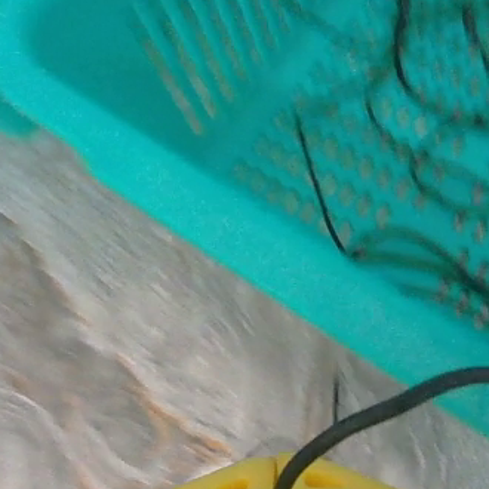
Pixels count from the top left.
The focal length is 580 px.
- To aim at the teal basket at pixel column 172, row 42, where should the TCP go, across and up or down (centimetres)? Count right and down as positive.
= (-3.5, -5.6)
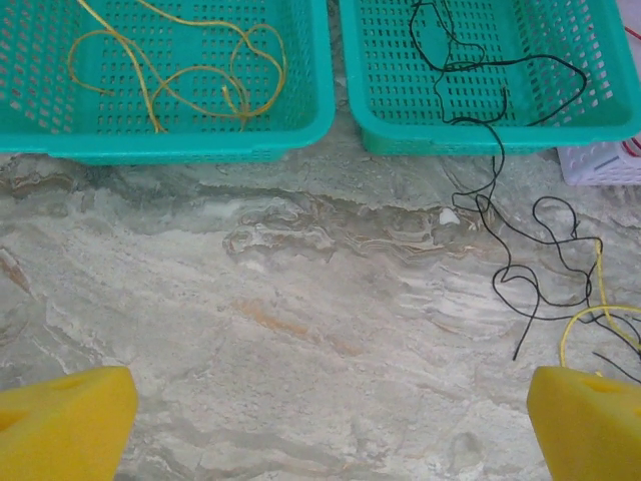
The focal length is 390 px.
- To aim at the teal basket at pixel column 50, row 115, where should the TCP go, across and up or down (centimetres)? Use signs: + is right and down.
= (-24.3, -2.5)
